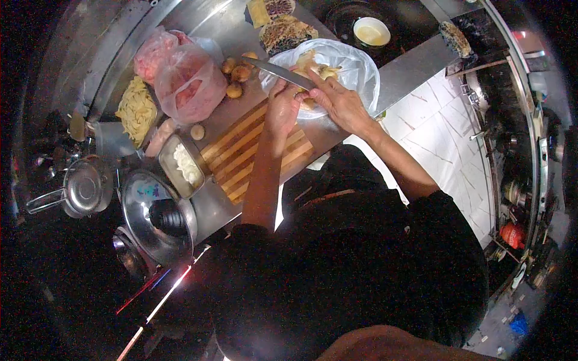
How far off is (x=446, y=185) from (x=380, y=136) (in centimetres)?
177.7

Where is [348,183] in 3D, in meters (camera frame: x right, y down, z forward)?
(0.162, 0.021, 0.542)

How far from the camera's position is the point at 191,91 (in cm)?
35.3

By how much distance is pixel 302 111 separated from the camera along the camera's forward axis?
465mm

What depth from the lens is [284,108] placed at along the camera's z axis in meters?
0.32

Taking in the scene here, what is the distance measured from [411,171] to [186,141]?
632 mm

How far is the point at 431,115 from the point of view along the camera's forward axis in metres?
1.22

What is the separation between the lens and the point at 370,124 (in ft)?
1.01

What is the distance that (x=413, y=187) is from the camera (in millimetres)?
320

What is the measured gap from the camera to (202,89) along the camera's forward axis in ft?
1.21

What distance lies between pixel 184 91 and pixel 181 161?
27.8cm

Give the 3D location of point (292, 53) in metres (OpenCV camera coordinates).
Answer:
(-0.005, -0.321, 0.410)

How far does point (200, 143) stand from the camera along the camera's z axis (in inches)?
20.80

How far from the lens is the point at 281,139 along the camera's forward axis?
0.35 metres

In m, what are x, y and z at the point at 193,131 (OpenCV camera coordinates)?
(-0.323, -0.143, 0.517)
